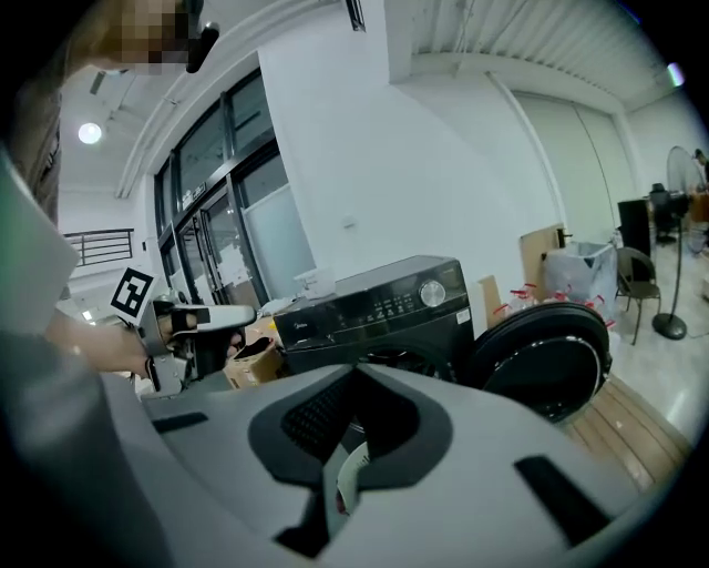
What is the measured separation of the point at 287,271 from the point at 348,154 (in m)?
1.308

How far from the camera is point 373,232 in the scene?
1229 mm

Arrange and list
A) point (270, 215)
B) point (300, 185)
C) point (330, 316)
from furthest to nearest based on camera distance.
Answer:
point (270, 215) > point (300, 185) > point (330, 316)

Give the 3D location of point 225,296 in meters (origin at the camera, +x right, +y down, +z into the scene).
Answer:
(-1.884, 0.244, 2.067)

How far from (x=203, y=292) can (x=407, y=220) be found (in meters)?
3.077

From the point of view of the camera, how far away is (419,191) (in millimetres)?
1104

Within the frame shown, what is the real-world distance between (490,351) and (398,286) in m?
0.282

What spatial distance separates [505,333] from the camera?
0.974 feet

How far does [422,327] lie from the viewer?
1.365ft

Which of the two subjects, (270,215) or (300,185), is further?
(270,215)

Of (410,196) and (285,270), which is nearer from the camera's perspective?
(410,196)

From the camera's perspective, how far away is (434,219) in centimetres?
112.5

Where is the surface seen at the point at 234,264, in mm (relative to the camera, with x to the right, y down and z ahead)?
(-1591, -202, 1917)

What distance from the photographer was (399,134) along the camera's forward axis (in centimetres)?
103.4

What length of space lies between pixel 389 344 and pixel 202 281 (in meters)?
3.044

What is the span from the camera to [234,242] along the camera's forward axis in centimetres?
185.7

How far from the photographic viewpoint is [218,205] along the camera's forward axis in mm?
1825

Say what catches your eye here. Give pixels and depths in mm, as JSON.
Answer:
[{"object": "machine", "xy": [377, 311], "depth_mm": 425}]
